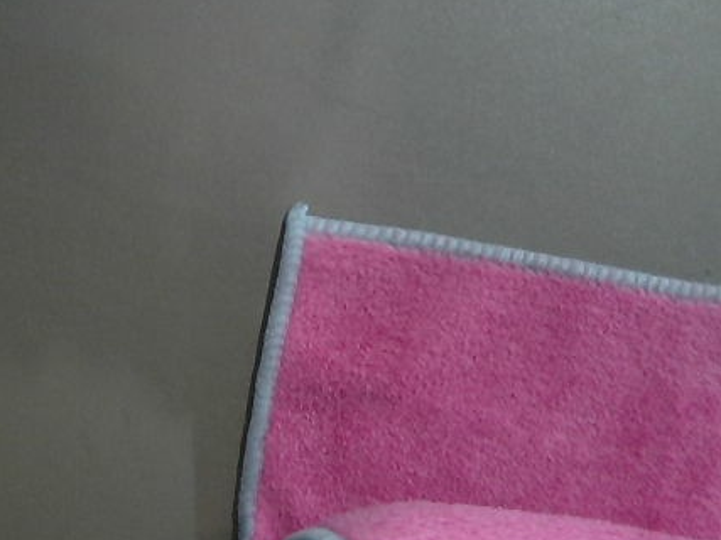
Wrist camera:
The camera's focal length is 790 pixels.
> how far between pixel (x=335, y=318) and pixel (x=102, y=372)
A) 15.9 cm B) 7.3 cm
B) 7.3 cm
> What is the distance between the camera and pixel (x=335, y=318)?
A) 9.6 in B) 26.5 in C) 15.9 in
A) 9.6 in
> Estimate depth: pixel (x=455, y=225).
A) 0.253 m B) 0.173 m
A) 0.253 m
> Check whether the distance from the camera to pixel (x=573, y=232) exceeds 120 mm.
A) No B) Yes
B) Yes
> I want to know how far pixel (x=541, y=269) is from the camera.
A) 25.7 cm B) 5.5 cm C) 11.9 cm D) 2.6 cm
A) 25.7 cm
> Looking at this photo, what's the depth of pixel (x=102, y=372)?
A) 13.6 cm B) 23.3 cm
B) 23.3 cm
